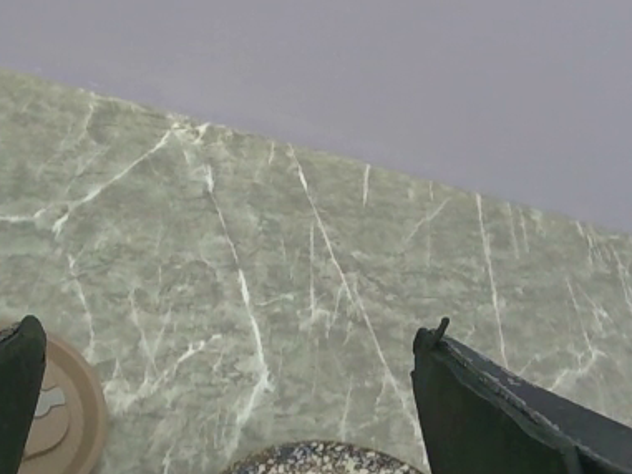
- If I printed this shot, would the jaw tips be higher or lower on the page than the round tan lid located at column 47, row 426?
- higher
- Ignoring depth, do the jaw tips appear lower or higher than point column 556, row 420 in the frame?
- higher
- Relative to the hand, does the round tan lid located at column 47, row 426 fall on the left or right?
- left
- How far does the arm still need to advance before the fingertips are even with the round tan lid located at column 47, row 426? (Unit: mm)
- 74 mm
